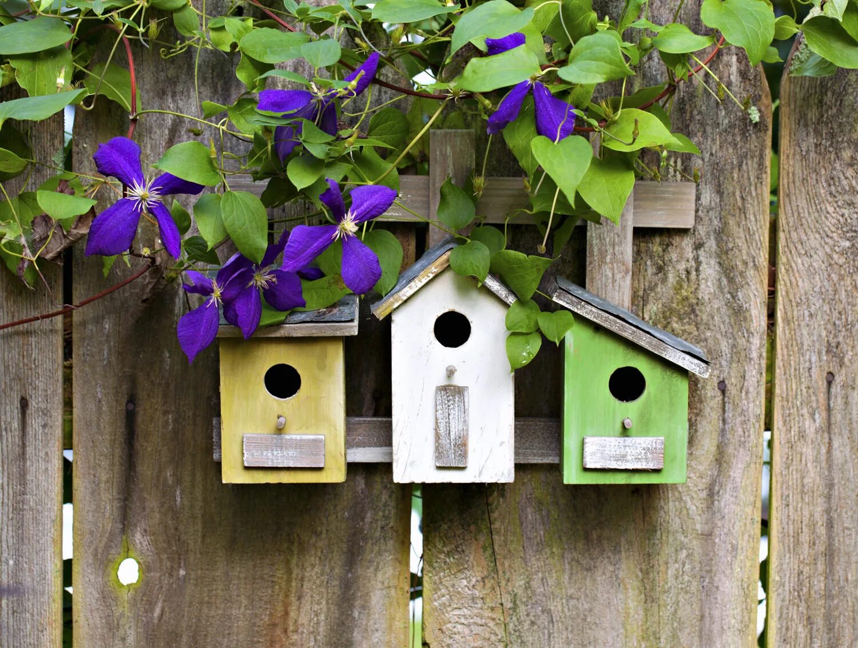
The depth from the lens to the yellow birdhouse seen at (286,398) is 75.2 centimeters.
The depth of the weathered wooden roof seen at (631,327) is 69.2 centimeters.
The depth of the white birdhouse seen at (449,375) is 69.7 centimeters.
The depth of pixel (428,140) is 75.7 centimeters.
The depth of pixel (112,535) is 77.7 centimeters.
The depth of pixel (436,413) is 69.9 centimeters.
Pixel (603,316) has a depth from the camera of 69.0 centimeters.
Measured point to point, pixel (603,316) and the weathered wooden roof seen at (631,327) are 1.8 centimeters apart.
